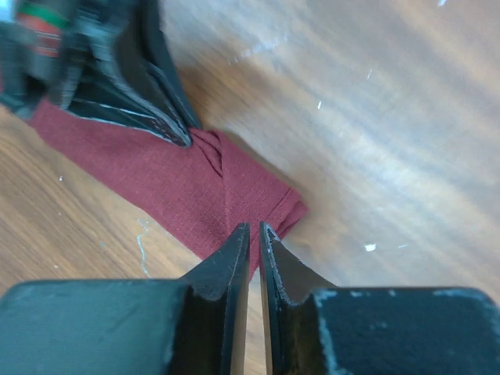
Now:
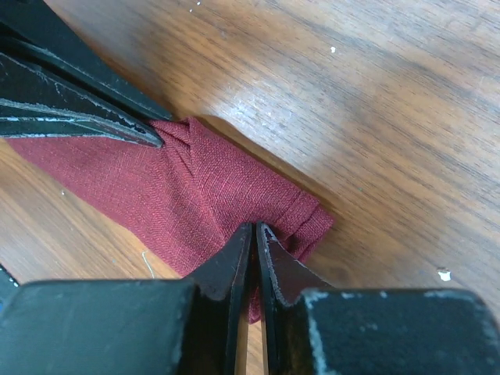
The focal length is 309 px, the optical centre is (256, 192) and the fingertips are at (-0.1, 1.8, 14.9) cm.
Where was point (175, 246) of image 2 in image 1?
[192, 221]
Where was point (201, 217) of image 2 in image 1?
[213, 202]
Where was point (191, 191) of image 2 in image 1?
[209, 182]
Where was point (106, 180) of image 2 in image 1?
[132, 166]
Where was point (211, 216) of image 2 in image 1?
[221, 202]
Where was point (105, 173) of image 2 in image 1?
[131, 161]
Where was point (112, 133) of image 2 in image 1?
[156, 130]
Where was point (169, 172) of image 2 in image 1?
[193, 166]
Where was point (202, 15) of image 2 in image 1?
[236, 67]
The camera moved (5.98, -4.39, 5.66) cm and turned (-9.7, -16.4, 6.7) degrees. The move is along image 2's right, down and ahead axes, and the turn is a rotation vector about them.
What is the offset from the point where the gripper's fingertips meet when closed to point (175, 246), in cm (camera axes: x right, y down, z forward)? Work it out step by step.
In image 1: (192, 221)
Lens distortion: small
Corrected for the turn = (192, 221) rotated by (9.7, 16.4, -6.7) degrees = (282, 170)
Shift in x = 282 − 175 = 107 px
Pixels from centre = 282 − 256 = 26 px
Depth = (focal length × move right − pixels from centre × move ahead) ÷ shift = (309 × 5.98 − 26 × 5.66) ÷ 107 = (1847.82 − 147.16) ÷ 107 = 1700.66 ÷ 107 = 15.9 cm
Right of the camera = (x − centre x) × depth ÷ focal length = (175 − 256) × 15.9 ÷ 309 = -4.2 cm
Down from the camera = (y − centre y) × depth ÷ focal length = (246 − 192) × 15.9 ÷ 309 = 2.8 cm
Offset = (right, down, depth) − fingertips = (-4.2, 2.8, 15.9) − (-0.1, 1.8, 14.9) = (-4.1, 1.0, 1.0) cm
Is that point where the fingertips would close? maybe
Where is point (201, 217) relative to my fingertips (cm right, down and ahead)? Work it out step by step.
In image 1: (213, 202)
Lens distortion: small
Corrected for the turn = (213, 202) rotated by (9.7, 16.4, -6.7) degrees = (300, 149)
Shift in x = 300 − 201 = 99 px
Pixels from centre = 300 − 256 = 44 px
Depth = (focal length × move right − pixels from centre × move ahead) ÷ shift = (309 × 5.98 − 44 × 5.66) ÷ 99 = (1847.82 − 249.04) ÷ 99 = 1598.78 ÷ 99 = 16.1 cm
Right of the camera = (x − centre x) × depth ÷ focal length = (201 − 256) × 16.1 ÷ 309 = -2.9 cm
Down from the camera = (y − centre y) × depth ÷ focal length = (217 − 192) × 16.1 ÷ 309 = 1.3 cm
Offset = (right, down, depth) − fingertips = (-2.9, 1.3, 16.1) − (-0.1, 1.8, 14.9) = (-2.8, -0.5, 1.2) cm
Is that point where the fingertips would close? maybe
